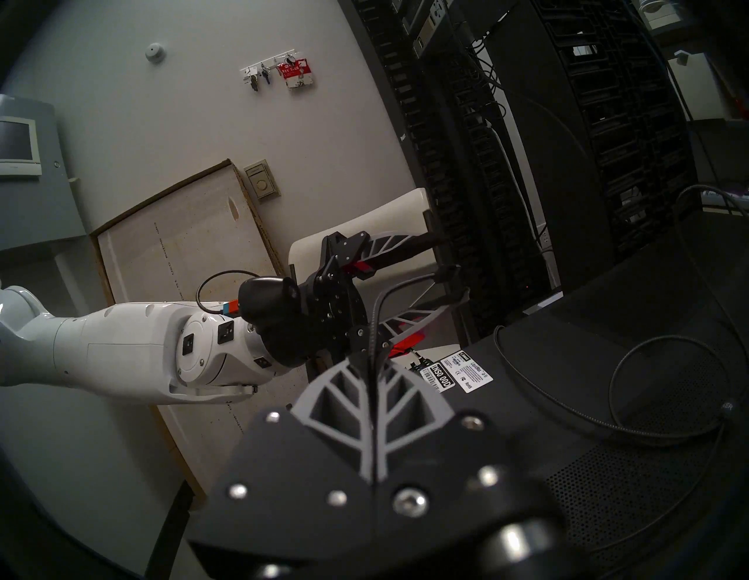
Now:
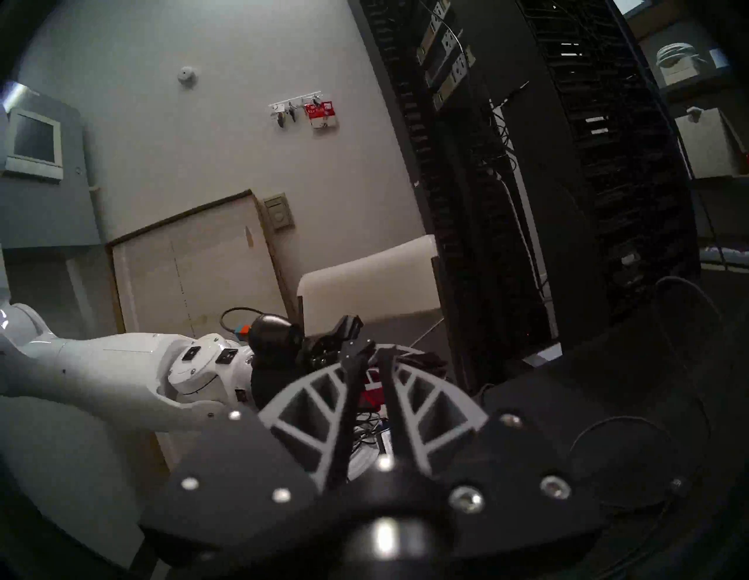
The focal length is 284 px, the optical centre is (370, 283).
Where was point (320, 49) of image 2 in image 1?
[290, 7]
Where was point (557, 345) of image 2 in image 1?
[559, 294]
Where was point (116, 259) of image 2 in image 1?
[103, 248]
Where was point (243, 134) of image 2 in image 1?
[217, 103]
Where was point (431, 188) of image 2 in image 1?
[419, 141]
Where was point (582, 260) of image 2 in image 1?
[582, 195]
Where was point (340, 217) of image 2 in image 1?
[327, 180]
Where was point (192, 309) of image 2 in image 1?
[184, 289]
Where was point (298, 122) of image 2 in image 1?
[273, 84]
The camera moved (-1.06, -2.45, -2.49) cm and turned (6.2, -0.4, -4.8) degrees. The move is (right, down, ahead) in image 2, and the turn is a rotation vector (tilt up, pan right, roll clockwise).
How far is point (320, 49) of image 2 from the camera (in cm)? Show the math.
Match in image 1: (290, 7)
Lens distortion: too large to triangulate
Estimated depth ~ 104.1 cm
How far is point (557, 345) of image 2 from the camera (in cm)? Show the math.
Match in image 1: (559, 294)
Lens distortion: too large to triangulate
Estimated depth ~ 94.9 cm
